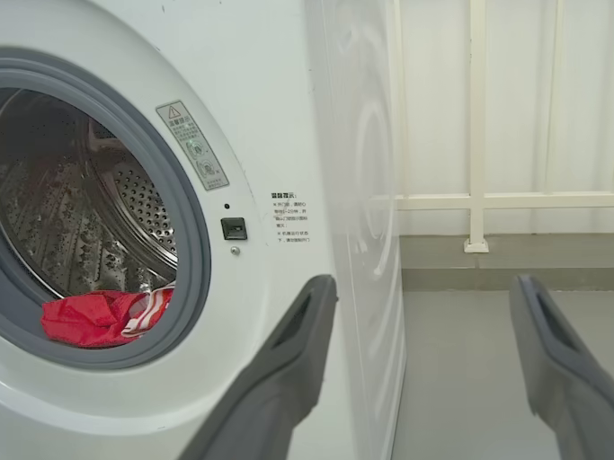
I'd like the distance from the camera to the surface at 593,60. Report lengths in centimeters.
111.9 cm from the camera.

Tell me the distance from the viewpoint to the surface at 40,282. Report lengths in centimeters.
The surface at 40,282 sits about 66.5 cm away.

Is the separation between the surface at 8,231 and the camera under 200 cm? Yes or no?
Yes.

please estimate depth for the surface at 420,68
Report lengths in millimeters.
It's about 1272 mm away.

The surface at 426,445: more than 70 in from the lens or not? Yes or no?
No.

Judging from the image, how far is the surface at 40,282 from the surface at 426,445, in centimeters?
I get 63.4 cm.

